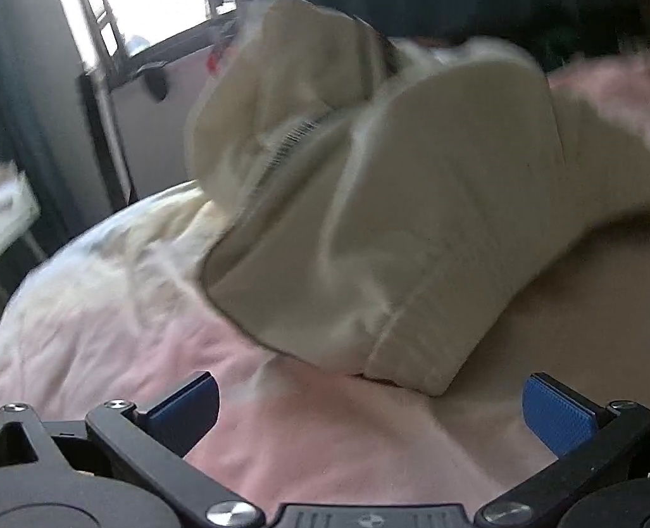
From where the picture was taken, the spot at pixel (x=524, y=446) is about 0.17 m away.
From where the picture was taken, the cream zip-up garment at pixel (x=387, y=202) is about 0.24 m away.
From where the picture was taken, the spot at pixel (x=485, y=362) is about 0.22 m away.
From where the picture was taken, the spot at pixel (x=580, y=128) is about 0.24 m away.
